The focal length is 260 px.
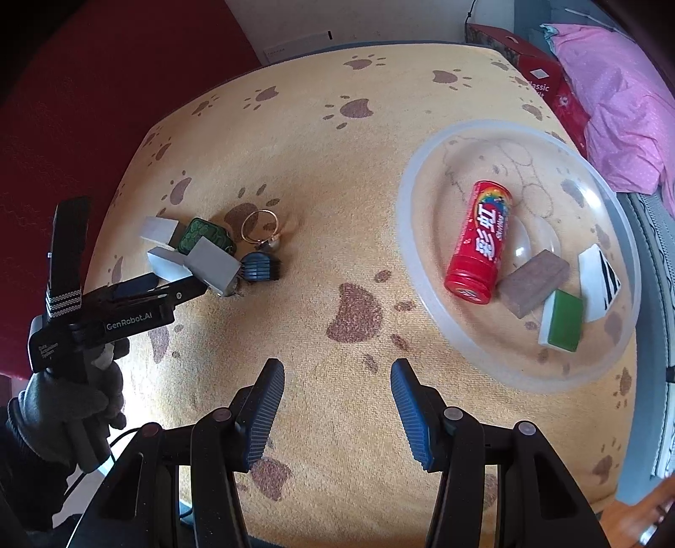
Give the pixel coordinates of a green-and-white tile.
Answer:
(563, 321)

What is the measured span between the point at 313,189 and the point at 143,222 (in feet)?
0.799

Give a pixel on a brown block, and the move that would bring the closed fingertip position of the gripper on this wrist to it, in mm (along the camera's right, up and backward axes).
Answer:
(534, 283), offset (131, 46, -11)

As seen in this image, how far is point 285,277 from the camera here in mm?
207

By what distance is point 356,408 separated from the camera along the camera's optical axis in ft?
0.557

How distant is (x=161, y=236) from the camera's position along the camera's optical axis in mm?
245

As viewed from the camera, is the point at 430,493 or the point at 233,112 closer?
the point at 430,493

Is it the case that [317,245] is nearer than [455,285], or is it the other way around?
[455,285]

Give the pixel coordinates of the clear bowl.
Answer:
(405, 236)

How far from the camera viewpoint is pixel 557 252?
157 mm

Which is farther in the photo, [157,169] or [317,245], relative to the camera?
[157,169]

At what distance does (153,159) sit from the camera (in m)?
0.340

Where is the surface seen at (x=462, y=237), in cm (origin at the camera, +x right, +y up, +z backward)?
(8.3, 4.0, -15.8)

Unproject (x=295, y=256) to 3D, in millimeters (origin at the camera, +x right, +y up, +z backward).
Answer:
(-36, 33, -210)

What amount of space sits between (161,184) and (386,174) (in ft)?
1.089

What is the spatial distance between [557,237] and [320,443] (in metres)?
0.256

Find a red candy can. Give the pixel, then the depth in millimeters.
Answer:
(481, 240), 148 millimeters

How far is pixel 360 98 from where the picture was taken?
0.806 feet

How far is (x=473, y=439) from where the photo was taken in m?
0.063

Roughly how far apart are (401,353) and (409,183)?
0.392 feet

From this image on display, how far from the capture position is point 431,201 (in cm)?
19.4
